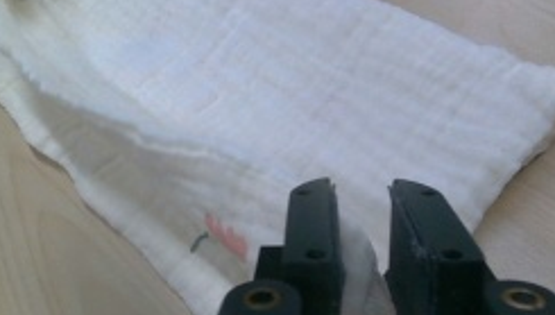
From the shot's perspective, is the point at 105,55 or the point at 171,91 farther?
the point at 105,55

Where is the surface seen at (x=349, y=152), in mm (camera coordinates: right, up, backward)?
(25, 1, -165)

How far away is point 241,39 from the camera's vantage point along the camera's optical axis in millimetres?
212

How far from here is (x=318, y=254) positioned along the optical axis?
0.08m

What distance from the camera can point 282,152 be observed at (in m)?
0.17

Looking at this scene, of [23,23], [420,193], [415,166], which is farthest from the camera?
[23,23]

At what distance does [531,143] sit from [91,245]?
0.15 meters

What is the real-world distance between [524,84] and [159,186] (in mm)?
131

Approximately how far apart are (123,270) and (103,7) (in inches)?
6.08

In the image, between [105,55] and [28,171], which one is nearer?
[28,171]

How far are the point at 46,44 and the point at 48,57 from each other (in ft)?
0.05

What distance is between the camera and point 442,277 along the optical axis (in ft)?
0.23

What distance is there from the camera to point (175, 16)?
237 millimetres

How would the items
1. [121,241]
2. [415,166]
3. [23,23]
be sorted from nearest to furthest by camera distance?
[415,166] < [121,241] < [23,23]

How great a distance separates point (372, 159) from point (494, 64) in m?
0.06

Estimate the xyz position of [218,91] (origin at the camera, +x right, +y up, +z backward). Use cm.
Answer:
(-2.3, 2.6, -20.1)

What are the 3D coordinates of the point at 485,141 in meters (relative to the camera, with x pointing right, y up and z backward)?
(0.066, 0.005, -0.150)

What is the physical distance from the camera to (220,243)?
161 mm

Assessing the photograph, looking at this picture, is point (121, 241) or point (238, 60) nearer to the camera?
point (121, 241)

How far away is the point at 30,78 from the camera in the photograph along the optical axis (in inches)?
9.18

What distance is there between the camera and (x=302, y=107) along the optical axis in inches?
7.21

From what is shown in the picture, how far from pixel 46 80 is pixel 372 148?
0.499ft

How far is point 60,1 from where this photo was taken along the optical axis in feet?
0.93
